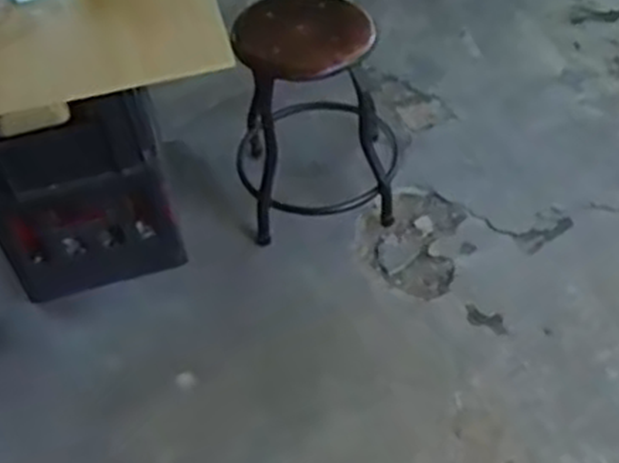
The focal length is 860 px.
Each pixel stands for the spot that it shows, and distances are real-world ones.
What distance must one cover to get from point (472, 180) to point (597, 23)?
0.674 m

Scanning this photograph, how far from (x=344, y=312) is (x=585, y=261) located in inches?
17.68

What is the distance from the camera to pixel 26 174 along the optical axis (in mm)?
1420

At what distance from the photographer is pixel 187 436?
1.372 metres

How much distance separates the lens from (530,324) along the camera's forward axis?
149.3 cm

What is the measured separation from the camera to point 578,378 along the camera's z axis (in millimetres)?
1423

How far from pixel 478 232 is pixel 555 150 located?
0.727 feet

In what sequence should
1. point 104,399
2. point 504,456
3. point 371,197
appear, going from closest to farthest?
point 504,456, point 104,399, point 371,197

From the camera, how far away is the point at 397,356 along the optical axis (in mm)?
1502

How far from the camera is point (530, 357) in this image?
146.7cm

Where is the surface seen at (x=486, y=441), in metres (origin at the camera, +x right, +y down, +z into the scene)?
(0.271, 0.321, 1.307)

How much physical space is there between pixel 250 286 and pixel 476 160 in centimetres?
48.7

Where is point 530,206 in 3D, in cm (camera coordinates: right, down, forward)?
(42.0, -4.8, 161.3)

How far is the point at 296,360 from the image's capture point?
1501 mm

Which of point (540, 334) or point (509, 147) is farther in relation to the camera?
point (509, 147)

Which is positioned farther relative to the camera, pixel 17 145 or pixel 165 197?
pixel 165 197

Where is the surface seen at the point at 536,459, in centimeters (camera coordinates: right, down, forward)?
(35.8, 36.0, 134.3)

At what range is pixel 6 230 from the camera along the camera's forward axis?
150.9cm

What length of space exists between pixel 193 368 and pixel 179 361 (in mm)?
30

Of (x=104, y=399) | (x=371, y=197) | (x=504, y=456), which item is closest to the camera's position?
(x=504, y=456)

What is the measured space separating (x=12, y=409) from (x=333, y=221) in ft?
2.051

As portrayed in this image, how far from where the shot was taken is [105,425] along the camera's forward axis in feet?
4.680
